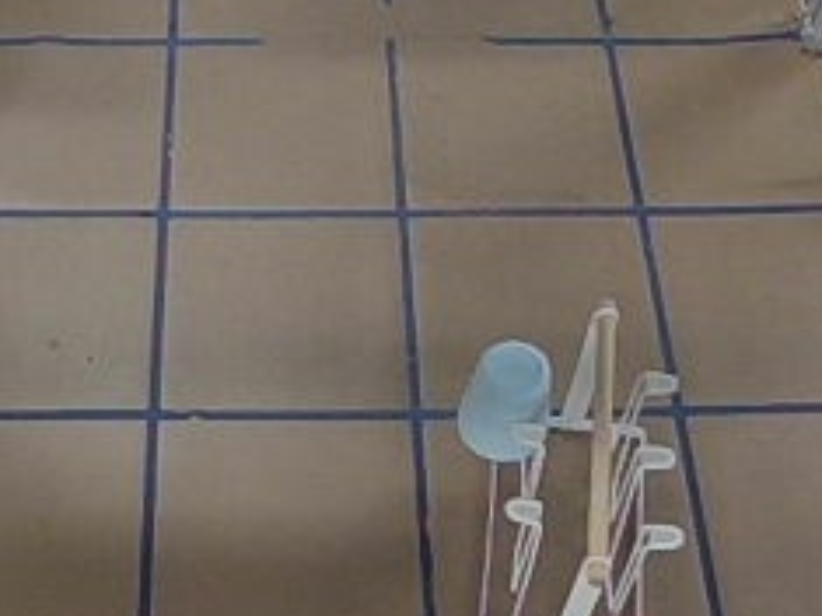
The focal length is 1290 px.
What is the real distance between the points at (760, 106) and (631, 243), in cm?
24.7
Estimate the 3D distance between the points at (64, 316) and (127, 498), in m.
0.212
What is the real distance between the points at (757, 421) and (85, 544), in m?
0.614
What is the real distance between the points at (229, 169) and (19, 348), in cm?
29.6
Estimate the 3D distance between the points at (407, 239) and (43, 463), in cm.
42.4
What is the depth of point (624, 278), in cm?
125.9
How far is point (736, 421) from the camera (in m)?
1.174
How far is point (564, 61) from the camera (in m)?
1.403
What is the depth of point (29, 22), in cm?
144.2
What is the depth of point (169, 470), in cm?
115.3
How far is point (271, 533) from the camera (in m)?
1.123
